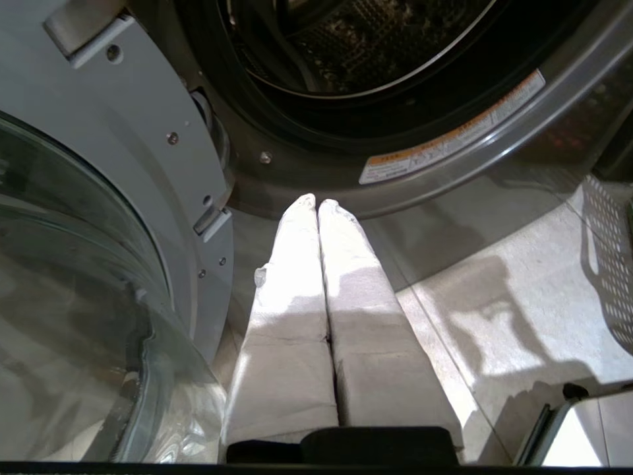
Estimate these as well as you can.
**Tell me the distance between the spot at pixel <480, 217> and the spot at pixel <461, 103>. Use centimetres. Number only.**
23.1

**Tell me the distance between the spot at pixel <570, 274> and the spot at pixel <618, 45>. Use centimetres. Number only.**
40.1

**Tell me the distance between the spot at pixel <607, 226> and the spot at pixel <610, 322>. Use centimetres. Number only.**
18.0

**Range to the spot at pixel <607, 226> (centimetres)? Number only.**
80.7

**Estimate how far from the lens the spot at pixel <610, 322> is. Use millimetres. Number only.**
729

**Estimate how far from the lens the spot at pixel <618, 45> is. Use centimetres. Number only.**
50.1

